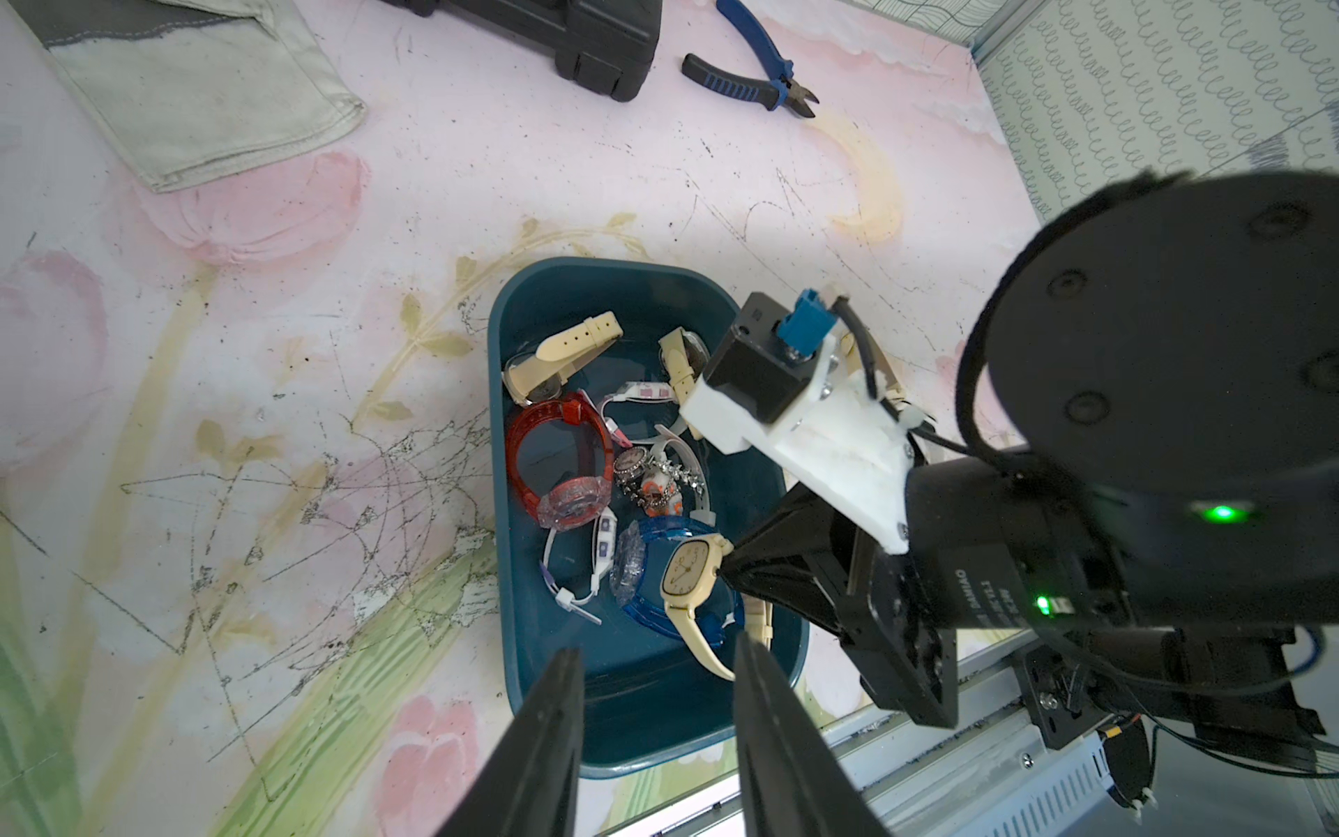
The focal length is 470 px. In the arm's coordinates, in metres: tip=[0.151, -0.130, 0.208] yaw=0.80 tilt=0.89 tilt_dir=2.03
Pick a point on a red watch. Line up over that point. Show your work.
Red watch: at (569, 507)
Where the gripper would land: (528, 622)
Gap right in the picture ≈ 0.011 m
Gap up in the picture ≈ 0.054 m
Picture right, in the arm's axes = (cos(yaw), sin(yaw)) = (cos(0.80), sin(0.80)) = (0.697, 0.717)
Picture up, in the arm's axes = (-sin(yaw), cos(yaw)) = (-0.717, 0.697)
Move = gap right × picture right + gap up × picture up = 0.011 × (0.697, 0.717) + 0.054 × (-0.717, 0.697) = (-0.031, 0.046) m
New position = tip + move = (0.151, -0.130) + (-0.031, 0.046) = (0.120, -0.084) m
Distance to move = √((-0.031)² + 0.046²) = 0.055 m
Lined up before moving (within 0.02 m)? 0.055 ≥ 0.02, so no
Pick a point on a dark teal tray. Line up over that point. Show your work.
Dark teal tray: at (657, 707)
Where the gripper would land: (528, 622)
Gap right in the picture ≈ 0.073 m
Gap up in the picture ≈ -0.042 m
Picture right, in the arm's axes = (cos(yaw), sin(yaw)) = (cos(0.80), sin(0.80)) = (0.697, 0.717)
Picture up, in the arm's axes = (-sin(yaw), cos(yaw)) = (-0.717, 0.697)
Move = gap right × picture right + gap up × picture up = 0.073 × (0.697, 0.717) + (-0.042) × (-0.717, 0.697) = (0.081, 0.023) m
New position = tip + move = (0.151, -0.130) + (0.081, 0.023) = (0.232, -0.107) m
Distance to move = √(0.081² + 0.023²) = 0.084 m
Lined up before moving (within 0.02 m)? 0.084 ≥ 0.02, so no
